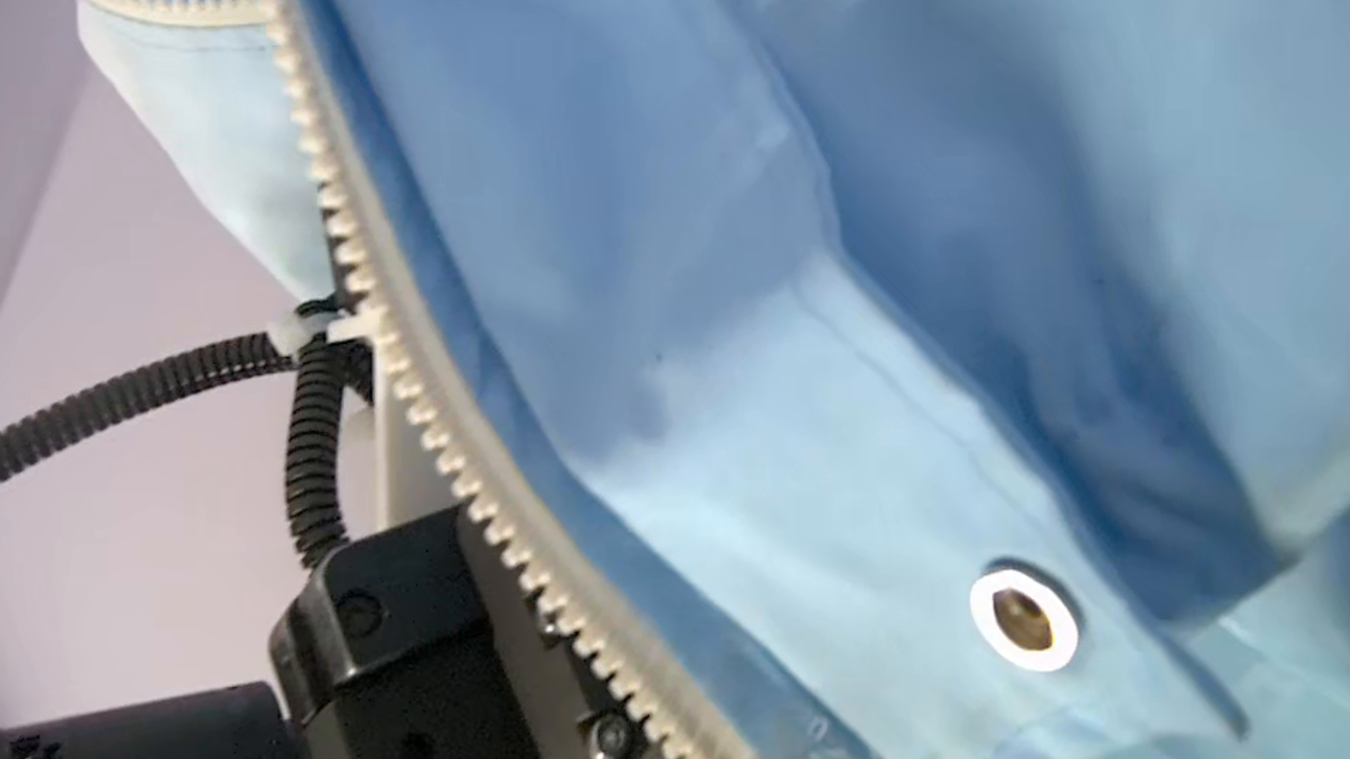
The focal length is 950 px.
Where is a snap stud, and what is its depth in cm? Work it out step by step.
Position in the image: (1022, 623)
Opposite edges: (982, 574), (1069, 662)
Apparent span = sqrt((1069 - 982)**2 + (662 - 574)**2) = 124 px
Real span ~ 1.3 cm
Distance = focal length * real span / apparent span = 950 * 1.3 / 124 = 10.0 cm
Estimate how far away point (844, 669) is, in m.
0.12
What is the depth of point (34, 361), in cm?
61.1
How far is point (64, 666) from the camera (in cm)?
60.4
